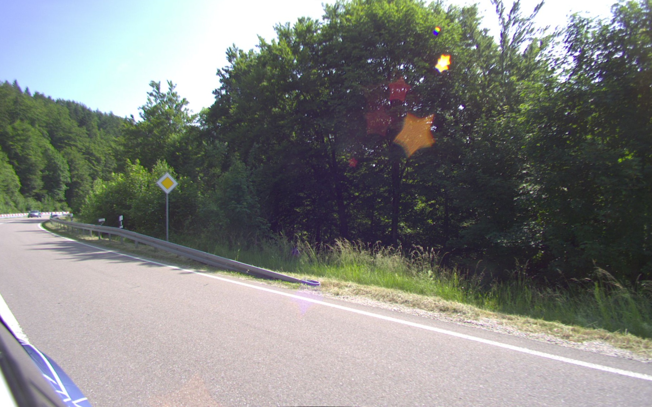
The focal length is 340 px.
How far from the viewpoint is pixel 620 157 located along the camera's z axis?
27.2 ft

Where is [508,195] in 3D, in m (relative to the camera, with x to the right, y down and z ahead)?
(6.56, -0.23, 11.87)

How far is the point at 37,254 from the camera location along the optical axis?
12089mm

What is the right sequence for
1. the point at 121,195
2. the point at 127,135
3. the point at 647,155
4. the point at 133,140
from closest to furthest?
the point at 647,155 < the point at 121,195 < the point at 127,135 < the point at 133,140

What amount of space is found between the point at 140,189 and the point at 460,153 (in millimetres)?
19685

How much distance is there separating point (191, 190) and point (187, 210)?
1125 mm

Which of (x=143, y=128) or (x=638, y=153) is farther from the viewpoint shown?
(x=143, y=128)

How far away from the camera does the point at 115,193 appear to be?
23468 mm

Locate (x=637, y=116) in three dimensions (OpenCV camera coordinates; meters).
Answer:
(7.95, -2.11, 8.51)

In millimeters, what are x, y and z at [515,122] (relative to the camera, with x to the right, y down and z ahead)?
(7715, -3083, 13458)

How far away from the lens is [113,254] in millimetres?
12089

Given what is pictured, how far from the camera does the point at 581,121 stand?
1015 centimetres

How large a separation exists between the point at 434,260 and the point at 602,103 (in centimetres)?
1262

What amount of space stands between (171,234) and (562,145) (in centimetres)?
1739

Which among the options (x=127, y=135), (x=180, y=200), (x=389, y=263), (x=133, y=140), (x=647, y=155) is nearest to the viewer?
(x=647, y=155)

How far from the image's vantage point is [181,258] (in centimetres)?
1103

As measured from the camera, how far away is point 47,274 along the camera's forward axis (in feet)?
26.2

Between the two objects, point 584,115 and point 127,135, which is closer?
point 584,115

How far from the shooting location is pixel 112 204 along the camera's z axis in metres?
23.1

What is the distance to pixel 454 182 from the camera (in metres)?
14.7

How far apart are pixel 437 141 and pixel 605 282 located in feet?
27.3

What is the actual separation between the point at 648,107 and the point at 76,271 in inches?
576
